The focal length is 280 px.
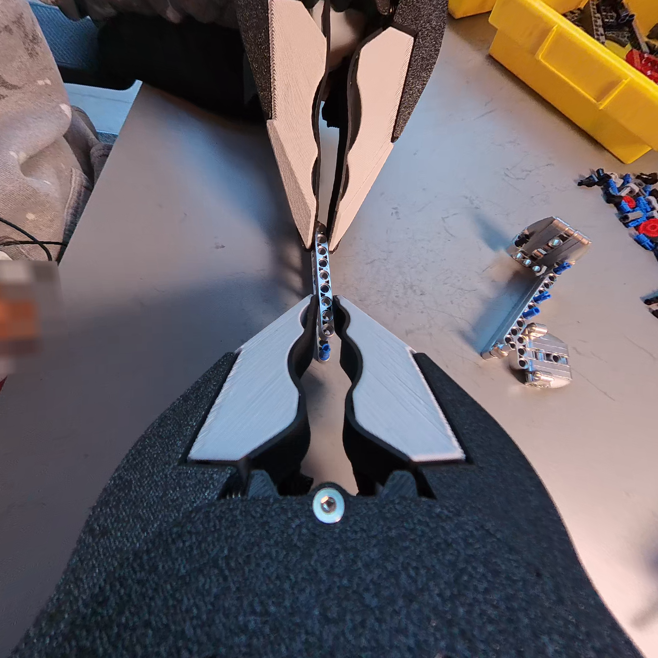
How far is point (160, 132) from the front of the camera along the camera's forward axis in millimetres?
211

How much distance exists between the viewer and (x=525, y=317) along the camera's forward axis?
18.1cm

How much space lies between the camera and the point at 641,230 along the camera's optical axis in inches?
9.32

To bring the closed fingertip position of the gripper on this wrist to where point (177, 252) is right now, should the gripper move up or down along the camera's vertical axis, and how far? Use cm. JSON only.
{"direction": "up", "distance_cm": 3.6}

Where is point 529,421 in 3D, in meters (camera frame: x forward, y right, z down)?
(0.174, 0.126, 0.058)

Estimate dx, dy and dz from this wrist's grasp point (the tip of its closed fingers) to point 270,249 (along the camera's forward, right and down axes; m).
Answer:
(0.038, -0.040, -0.040)

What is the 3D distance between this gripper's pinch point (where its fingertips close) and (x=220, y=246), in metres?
0.091

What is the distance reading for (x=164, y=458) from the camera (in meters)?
0.064

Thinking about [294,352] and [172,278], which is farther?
[172,278]

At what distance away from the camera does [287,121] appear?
13.0 cm

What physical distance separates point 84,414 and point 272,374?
0.419ft

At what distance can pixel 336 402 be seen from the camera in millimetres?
163

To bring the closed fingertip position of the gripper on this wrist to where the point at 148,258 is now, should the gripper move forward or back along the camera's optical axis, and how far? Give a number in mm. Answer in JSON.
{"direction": "forward", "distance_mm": 24}

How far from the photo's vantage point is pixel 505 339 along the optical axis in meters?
0.176

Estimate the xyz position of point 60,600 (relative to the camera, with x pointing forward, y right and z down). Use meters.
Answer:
(0.043, -0.042, 0.043)

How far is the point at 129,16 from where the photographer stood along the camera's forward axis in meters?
0.217

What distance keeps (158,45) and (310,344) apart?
0.275 m

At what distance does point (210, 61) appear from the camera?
21.3 centimetres

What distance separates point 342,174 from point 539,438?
19.5 cm

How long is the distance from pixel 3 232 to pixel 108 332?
0.074 m

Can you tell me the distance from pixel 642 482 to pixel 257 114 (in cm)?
36.6

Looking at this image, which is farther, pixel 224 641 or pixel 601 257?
pixel 601 257

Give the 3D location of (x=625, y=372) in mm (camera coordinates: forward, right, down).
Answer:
(193, 208, 30)

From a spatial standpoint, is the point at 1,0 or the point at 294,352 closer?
the point at 294,352

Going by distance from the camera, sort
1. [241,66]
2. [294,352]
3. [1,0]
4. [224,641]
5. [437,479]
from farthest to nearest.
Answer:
[241,66] > [1,0] > [294,352] > [437,479] > [224,641]

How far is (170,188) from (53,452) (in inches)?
6.82

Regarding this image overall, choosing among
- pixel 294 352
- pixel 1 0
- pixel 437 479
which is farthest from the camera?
pixel 1 0
